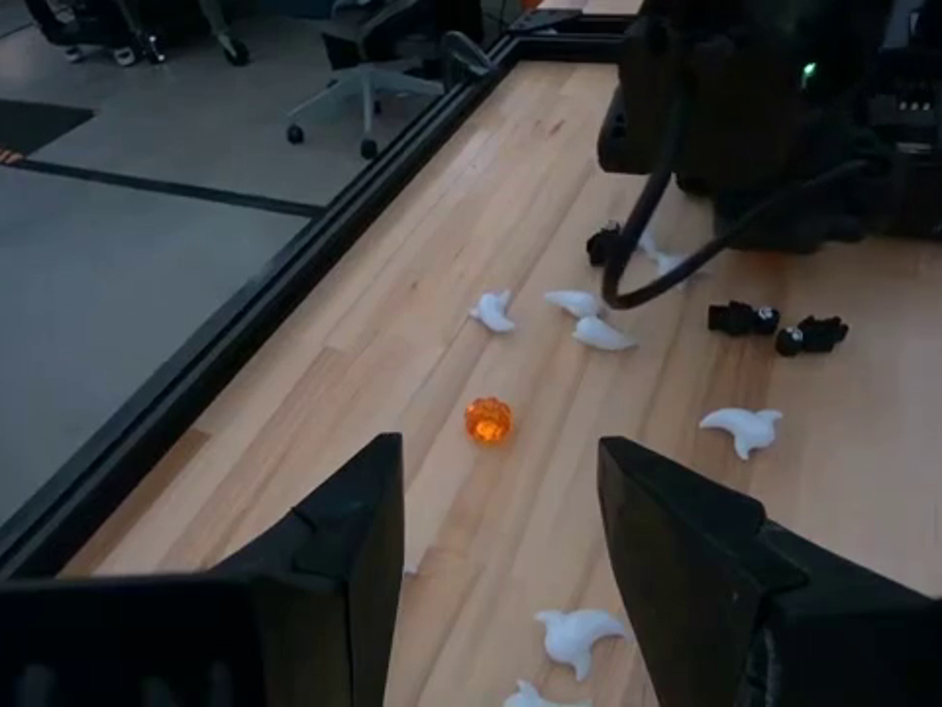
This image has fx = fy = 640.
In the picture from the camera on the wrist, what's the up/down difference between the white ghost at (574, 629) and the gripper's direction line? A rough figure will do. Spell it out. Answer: Down: twelve centimetres
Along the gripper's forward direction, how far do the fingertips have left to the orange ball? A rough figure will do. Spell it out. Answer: Eighteen centimetres
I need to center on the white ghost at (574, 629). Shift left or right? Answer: Right
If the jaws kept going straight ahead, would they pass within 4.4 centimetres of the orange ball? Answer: Nope
